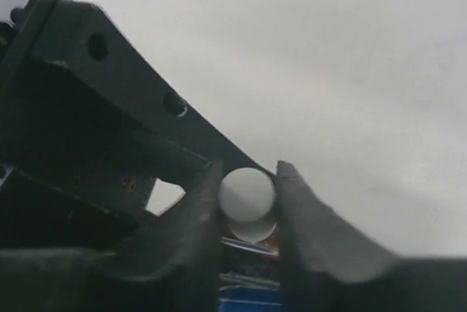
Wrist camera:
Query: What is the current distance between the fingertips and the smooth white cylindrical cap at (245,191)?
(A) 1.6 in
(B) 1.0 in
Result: B
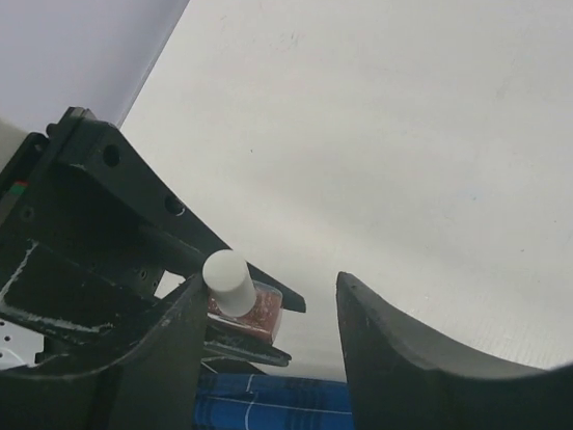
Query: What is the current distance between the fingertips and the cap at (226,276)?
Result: 0.7 in
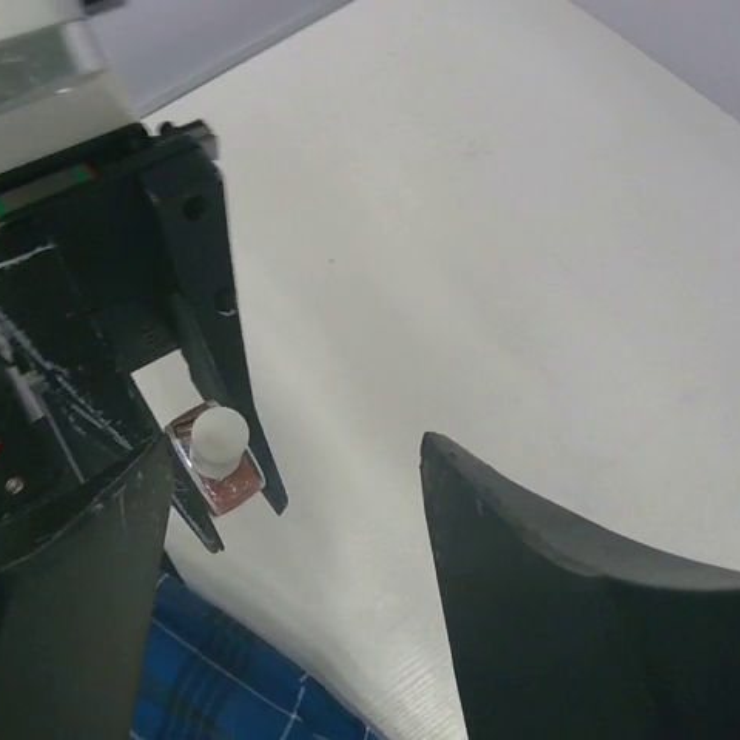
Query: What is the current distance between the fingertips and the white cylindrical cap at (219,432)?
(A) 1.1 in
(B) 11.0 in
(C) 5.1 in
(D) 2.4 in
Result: A
